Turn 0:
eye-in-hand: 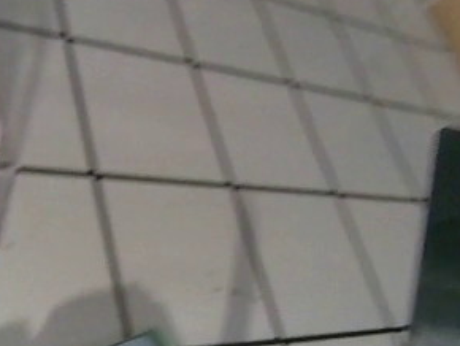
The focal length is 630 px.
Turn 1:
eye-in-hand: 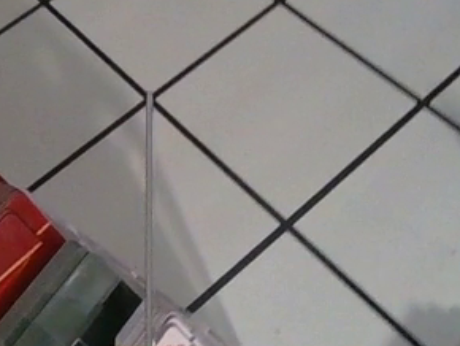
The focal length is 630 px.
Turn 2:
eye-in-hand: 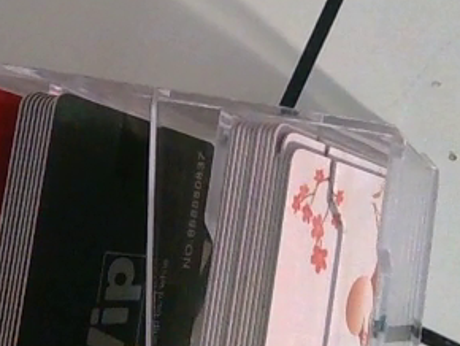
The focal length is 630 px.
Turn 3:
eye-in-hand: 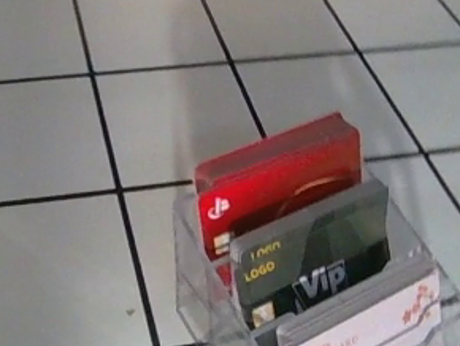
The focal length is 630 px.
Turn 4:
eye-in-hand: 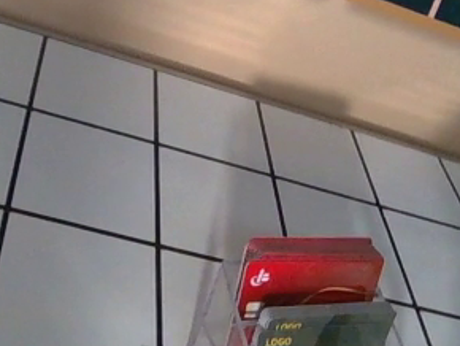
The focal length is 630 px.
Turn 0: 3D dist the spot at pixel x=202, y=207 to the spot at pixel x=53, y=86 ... 11.5 centimetres
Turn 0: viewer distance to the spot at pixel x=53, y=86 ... 35.7 centimetres
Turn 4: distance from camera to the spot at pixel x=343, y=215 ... 52.0 centimetres
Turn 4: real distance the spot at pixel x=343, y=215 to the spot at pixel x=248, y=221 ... 9.5 centimetres
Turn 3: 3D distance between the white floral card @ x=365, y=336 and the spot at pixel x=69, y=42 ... 28.1 centimetres
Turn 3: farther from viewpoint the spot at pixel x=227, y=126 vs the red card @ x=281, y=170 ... The spot at pixel x=227, y=126
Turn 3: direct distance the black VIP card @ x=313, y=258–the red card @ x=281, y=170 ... 4.2 centimetres
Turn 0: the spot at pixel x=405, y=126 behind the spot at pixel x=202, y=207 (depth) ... 21.1 centimetres
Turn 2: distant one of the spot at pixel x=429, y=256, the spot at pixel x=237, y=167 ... The spot at pixel x=429, y=256
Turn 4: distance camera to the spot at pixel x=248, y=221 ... 46.4 centimetres
